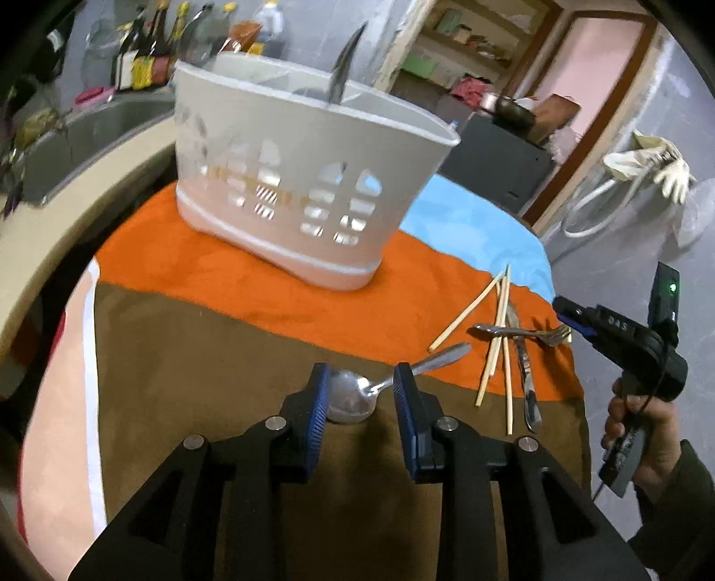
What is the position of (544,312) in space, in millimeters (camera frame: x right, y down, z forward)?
(249, 14, 310)

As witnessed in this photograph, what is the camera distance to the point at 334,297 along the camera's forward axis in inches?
7.88

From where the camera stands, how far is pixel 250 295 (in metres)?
0.17

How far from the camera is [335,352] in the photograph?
0.17 meters

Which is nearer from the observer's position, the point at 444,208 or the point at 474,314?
the point at 474,314

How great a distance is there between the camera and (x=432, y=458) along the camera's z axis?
0.07 metres

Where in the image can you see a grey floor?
(626,277)

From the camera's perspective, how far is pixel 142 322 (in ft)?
0.43

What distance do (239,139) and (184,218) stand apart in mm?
108

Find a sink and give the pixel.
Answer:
(90, 130)

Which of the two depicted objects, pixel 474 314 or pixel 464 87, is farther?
pixel 464 87

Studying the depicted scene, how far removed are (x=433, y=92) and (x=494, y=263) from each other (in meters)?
1.81

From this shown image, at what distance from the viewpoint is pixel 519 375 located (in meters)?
0.22

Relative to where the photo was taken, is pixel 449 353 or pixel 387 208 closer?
pixel 387 208

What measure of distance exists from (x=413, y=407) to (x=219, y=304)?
0.13 meters

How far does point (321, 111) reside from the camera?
0.335ft

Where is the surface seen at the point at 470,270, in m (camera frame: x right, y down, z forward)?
(0.125, -0.035, 0.289)

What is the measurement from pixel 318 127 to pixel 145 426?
0.576ft

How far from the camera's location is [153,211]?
183mm
